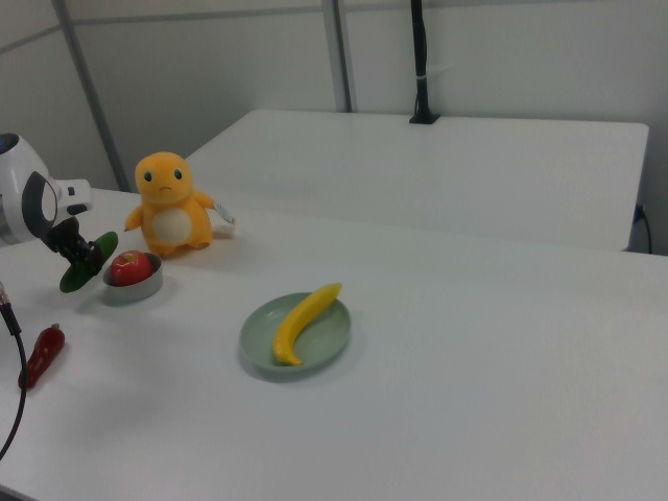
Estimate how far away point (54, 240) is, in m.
1.17
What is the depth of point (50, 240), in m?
1.17
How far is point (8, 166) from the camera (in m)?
1.00
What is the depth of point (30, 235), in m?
1.01
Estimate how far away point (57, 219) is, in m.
1.14
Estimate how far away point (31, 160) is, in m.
1.04
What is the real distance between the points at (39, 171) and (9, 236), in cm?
12.7
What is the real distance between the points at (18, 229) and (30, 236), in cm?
2.4
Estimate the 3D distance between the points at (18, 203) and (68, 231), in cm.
19.3
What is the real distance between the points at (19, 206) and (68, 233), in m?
0.20
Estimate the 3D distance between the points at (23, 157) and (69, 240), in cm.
21.0
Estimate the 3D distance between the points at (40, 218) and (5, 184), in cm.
7.3
